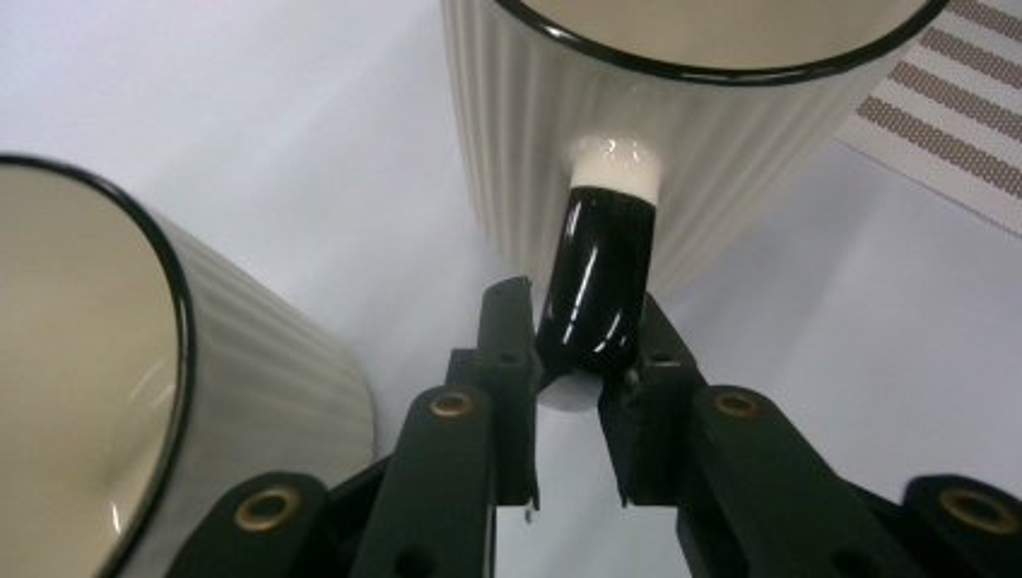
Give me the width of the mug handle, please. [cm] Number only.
1.2

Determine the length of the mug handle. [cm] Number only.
3.2

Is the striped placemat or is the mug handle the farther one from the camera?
striped placemat

